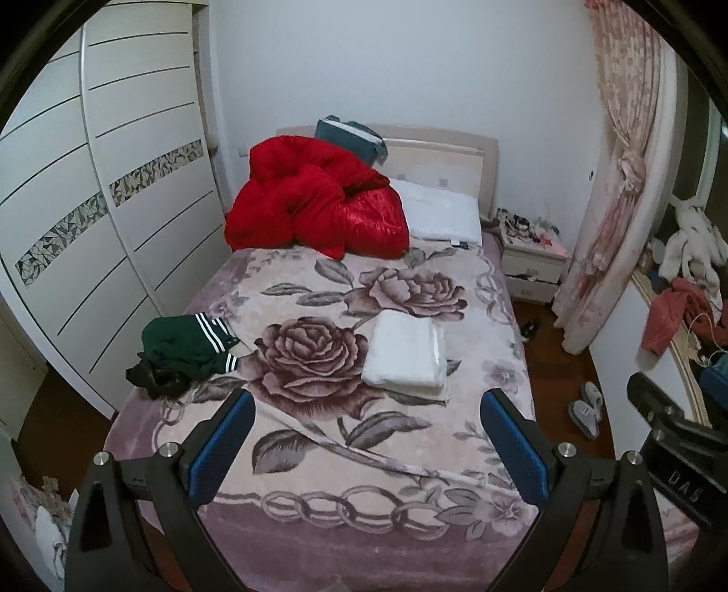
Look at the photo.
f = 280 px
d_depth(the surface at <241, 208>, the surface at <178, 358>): 0.605 meters
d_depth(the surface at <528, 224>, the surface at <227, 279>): 0.335 meters
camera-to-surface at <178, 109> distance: 1.084 meters
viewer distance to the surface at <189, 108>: 1.169 meters
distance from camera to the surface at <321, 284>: 1.153 meters
